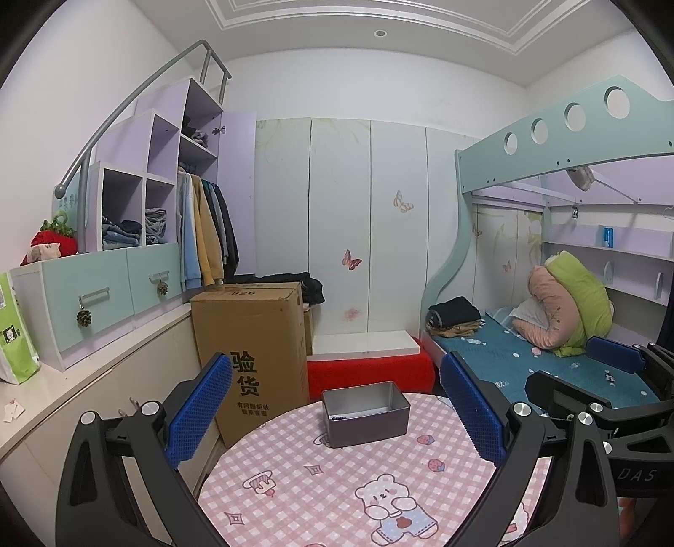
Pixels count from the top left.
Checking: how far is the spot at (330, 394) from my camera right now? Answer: 0.463 meters
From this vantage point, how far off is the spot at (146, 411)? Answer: 0.061 meters
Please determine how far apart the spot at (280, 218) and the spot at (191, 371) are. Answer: 1.076 meters
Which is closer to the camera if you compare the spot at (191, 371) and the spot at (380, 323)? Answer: The spot at (191, 371)
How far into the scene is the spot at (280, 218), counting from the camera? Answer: 1.620 meters
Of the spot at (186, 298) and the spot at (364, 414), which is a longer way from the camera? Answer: The spot at (186, 298)
